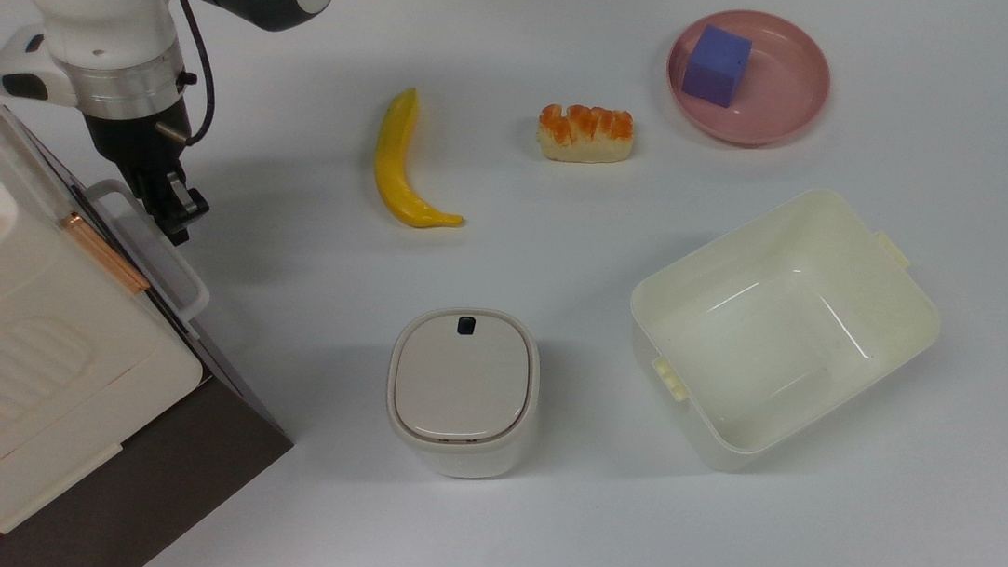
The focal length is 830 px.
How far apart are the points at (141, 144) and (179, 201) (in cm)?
6.2
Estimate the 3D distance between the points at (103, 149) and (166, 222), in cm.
9.4
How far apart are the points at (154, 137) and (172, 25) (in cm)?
9.1
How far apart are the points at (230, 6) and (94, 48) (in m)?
0.096
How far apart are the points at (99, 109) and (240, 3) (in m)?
0.133
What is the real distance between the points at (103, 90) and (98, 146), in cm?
7.8
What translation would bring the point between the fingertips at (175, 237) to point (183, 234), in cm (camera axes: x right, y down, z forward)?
1.5, -0.3, -1.4
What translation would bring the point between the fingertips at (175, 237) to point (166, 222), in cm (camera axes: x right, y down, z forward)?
1.9, -1.1, -5.4
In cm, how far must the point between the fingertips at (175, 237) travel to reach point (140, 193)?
6.9
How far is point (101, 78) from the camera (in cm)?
59.1
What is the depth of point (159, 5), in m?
0.593
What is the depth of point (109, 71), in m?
0.588
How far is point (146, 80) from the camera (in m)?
0.607
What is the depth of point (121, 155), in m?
0.656
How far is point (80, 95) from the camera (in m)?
0.604
